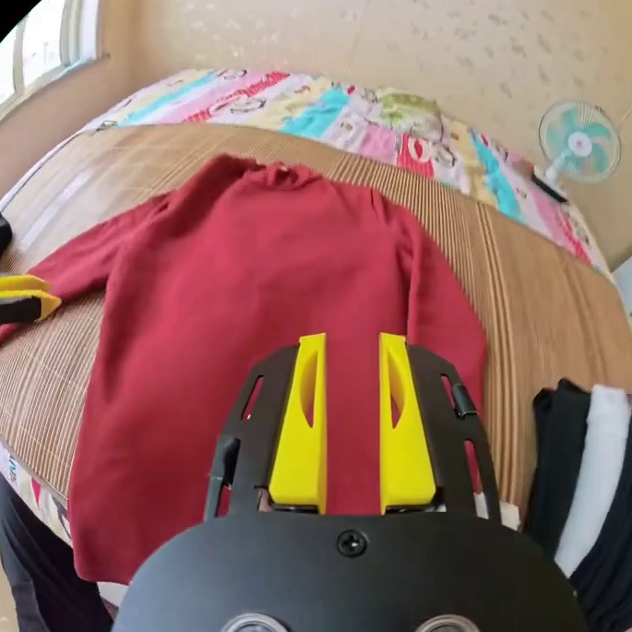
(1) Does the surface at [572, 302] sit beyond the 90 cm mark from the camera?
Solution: No
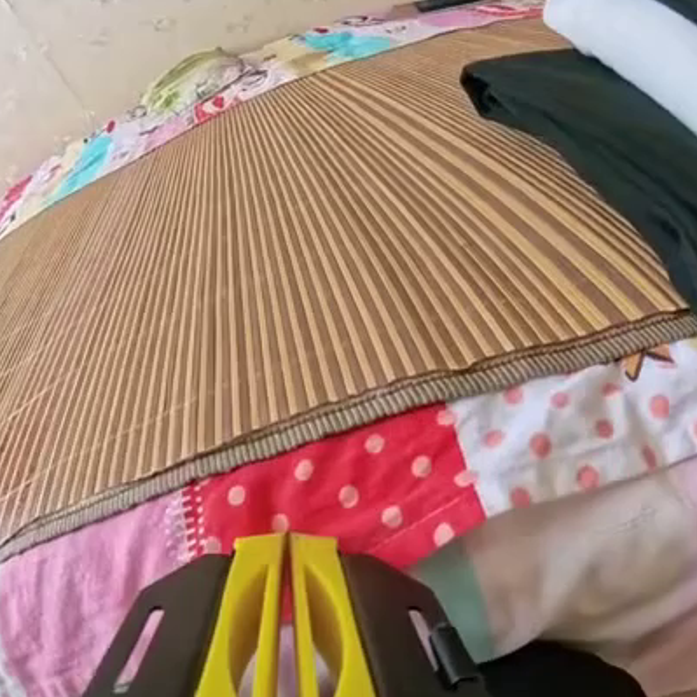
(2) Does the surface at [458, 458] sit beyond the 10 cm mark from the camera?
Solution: Yes
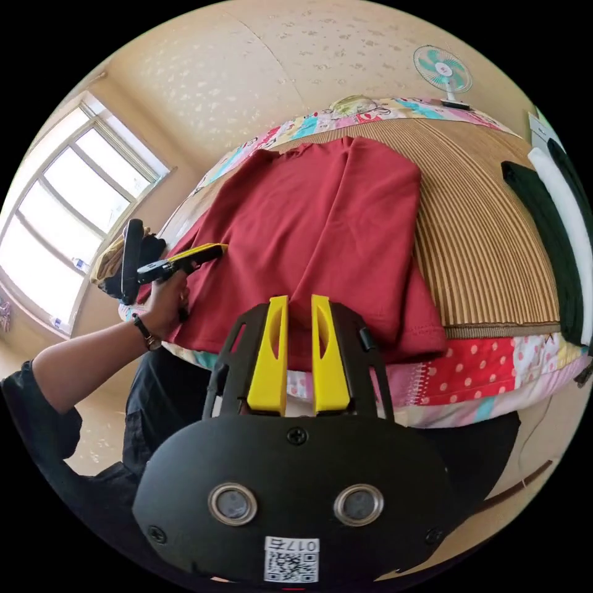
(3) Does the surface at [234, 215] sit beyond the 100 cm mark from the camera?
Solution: No
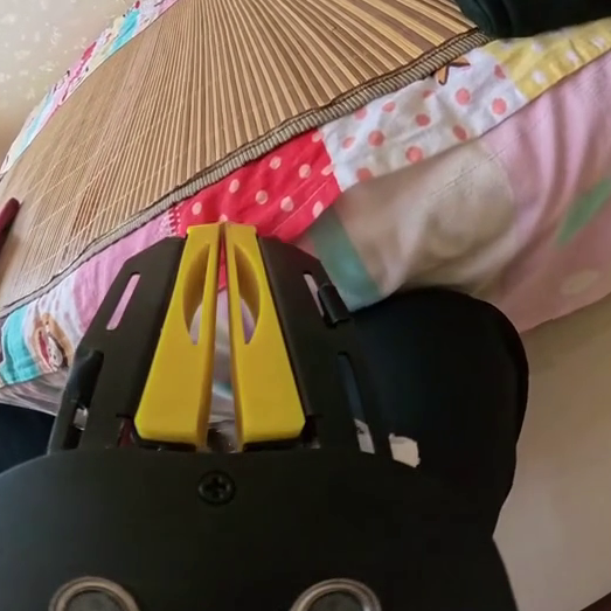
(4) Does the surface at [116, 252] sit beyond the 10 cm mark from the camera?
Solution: Yes
